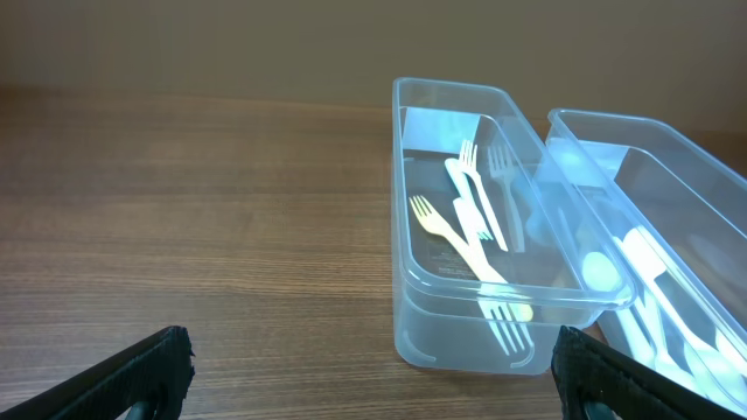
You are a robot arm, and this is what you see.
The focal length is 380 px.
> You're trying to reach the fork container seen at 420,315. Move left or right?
Right
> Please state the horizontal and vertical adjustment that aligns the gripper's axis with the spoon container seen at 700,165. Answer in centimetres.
Right: 30.6 cm and down: 4.3 cm
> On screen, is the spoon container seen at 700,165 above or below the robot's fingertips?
Above
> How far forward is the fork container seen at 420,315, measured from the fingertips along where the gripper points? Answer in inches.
4.0 in
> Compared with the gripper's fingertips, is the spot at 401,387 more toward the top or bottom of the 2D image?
Bottom
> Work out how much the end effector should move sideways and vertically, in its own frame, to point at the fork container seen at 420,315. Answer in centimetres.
Right: 2.8 cm and down: 8.0 cm
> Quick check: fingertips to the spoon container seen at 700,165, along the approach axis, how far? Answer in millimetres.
265 mm
